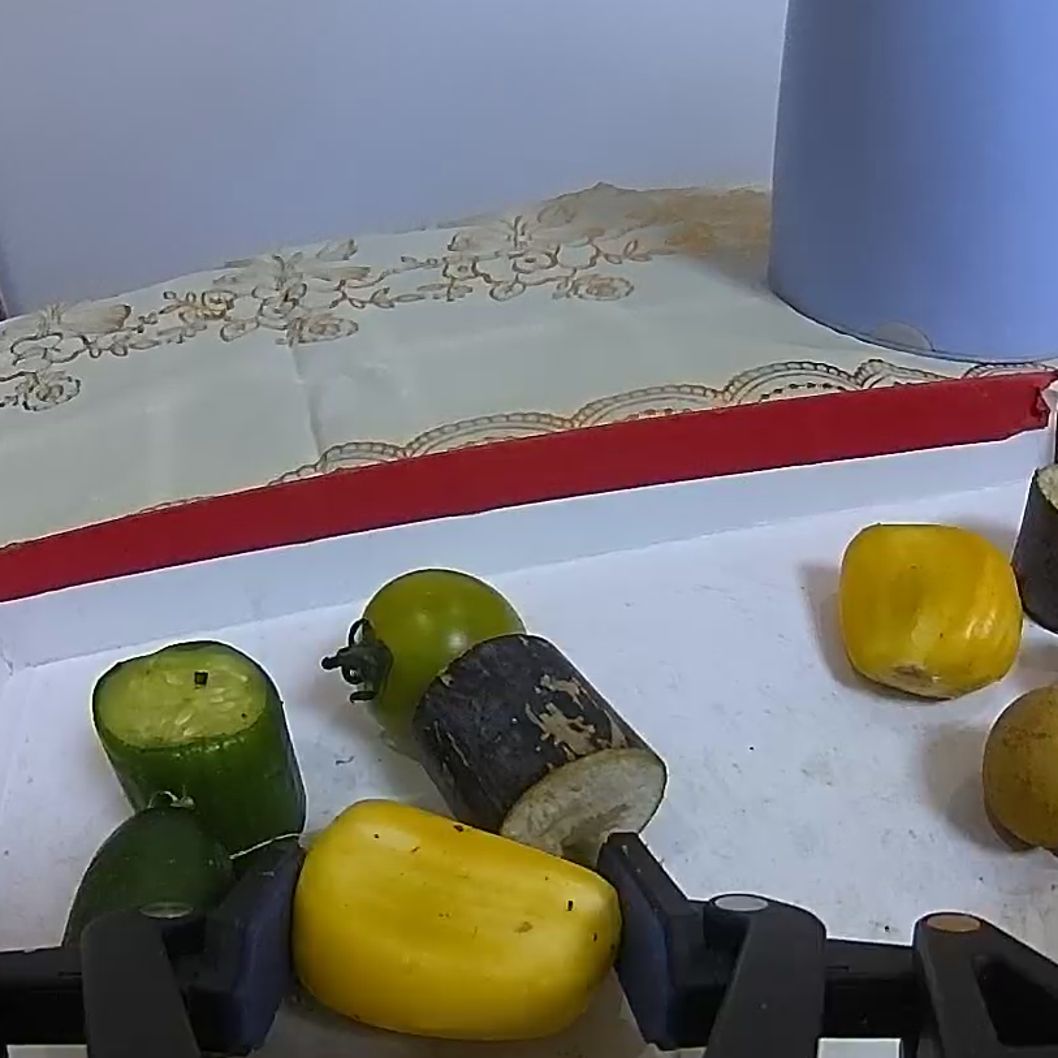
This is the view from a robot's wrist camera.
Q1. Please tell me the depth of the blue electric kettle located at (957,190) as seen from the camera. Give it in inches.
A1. ~11.8 inches.

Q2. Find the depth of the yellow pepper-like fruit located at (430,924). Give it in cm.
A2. ~12.8 centimetres.

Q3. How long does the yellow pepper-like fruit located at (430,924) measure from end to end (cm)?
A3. ~4.4 centimetres.

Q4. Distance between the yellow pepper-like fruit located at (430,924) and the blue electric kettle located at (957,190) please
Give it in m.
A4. ~0.327 metres.

